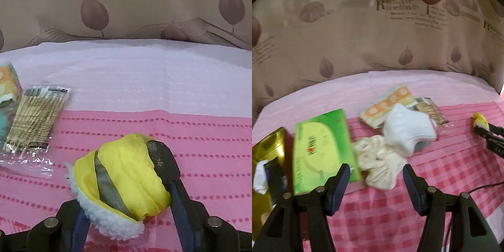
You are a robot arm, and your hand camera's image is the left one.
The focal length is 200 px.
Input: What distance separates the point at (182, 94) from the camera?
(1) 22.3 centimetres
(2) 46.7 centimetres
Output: 1
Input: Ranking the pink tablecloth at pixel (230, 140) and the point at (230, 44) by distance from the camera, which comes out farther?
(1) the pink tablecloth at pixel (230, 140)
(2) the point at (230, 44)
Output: 2
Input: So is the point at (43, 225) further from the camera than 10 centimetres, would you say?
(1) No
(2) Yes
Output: 1
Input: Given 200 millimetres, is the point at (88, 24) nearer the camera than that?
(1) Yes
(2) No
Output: 2
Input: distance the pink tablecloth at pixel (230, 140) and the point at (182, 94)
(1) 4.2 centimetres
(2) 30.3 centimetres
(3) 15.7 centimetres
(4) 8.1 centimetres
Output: 4
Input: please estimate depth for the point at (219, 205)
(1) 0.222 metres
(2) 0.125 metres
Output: 2
